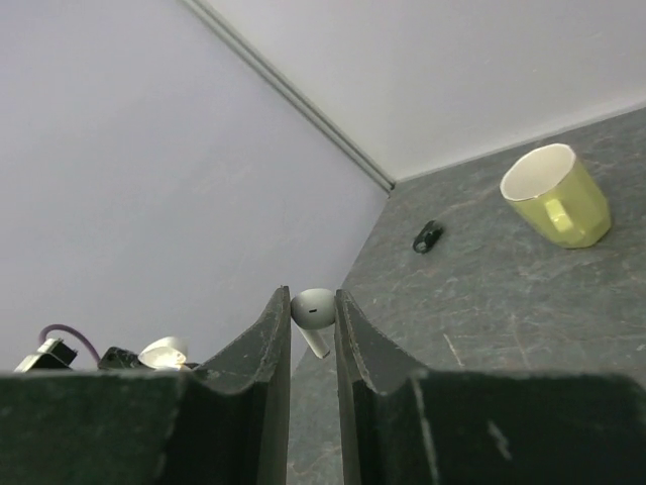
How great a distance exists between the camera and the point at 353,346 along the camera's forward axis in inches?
3.59

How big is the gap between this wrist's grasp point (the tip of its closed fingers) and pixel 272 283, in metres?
0.748

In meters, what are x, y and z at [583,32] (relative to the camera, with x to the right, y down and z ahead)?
(0.352, -0.281, 0.522)

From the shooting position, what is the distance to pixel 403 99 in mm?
783

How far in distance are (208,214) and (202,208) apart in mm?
17

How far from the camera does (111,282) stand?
0.730 meters

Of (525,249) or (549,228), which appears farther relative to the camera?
(525,249)

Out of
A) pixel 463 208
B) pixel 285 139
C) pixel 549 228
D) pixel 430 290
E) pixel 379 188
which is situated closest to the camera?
pixel 549 228

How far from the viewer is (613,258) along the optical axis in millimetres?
430

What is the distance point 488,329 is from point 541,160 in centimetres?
21.6

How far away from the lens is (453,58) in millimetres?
651

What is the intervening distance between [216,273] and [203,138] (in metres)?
0.285

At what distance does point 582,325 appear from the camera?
411mm

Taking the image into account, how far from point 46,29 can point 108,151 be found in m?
0.234

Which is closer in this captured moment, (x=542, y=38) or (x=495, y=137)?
(x=542, y=38)

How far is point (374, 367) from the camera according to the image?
0.078 meters

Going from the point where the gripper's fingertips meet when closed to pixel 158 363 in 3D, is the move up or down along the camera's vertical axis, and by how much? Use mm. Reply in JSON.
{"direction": "down", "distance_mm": 70}

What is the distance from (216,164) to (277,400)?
827 mm

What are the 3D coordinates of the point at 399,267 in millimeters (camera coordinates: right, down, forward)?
(148, 45, 747)

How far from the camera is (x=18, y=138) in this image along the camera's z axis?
0.677 meters

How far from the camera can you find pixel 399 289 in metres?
0.704

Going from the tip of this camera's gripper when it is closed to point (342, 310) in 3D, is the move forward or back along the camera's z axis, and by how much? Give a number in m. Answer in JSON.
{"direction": "back", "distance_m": 0.031}

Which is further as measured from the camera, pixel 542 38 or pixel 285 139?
pixel 285 139

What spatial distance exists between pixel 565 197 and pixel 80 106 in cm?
79.8

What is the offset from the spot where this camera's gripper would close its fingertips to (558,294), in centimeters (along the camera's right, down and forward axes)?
(27.8, 3.9, 30.5)

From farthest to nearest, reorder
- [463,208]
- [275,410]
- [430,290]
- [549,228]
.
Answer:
[463,208] > [430,290] > [549,228] > [275,410]

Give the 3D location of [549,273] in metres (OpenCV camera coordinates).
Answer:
(0.281, 0.037, 0.482)
